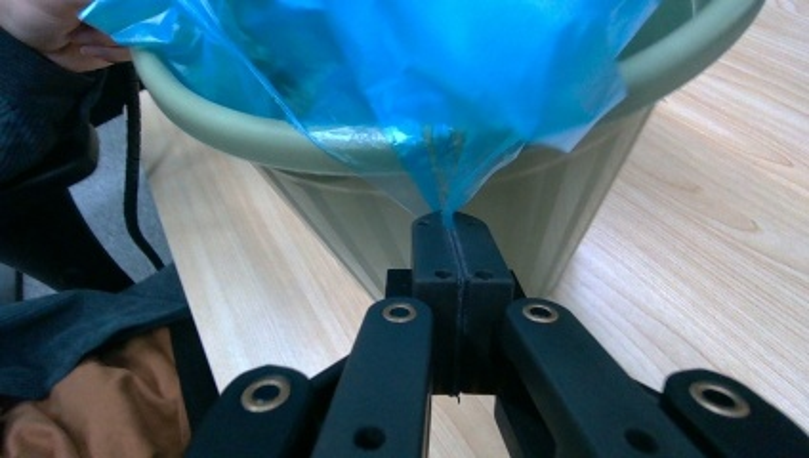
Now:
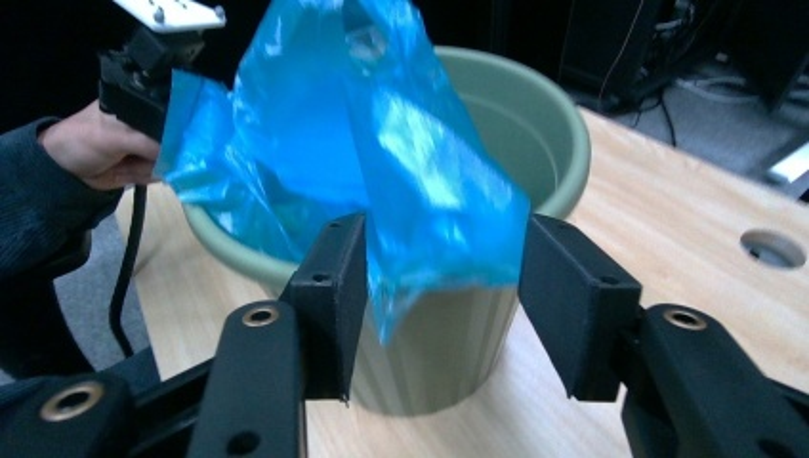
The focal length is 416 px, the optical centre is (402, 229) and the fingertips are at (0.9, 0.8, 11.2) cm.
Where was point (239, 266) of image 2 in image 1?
[218, 137]
